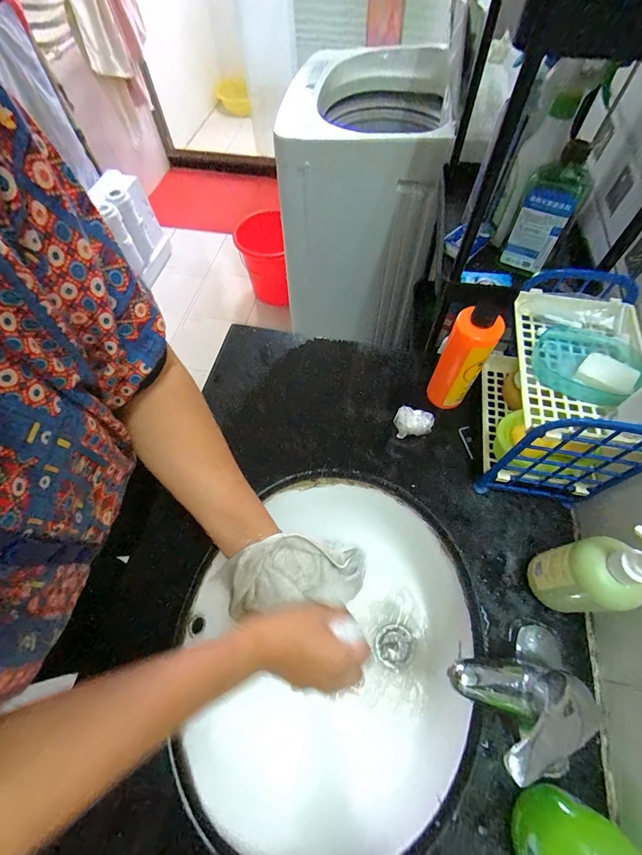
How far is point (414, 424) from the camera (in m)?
0.527
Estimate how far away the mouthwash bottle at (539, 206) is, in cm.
48.9
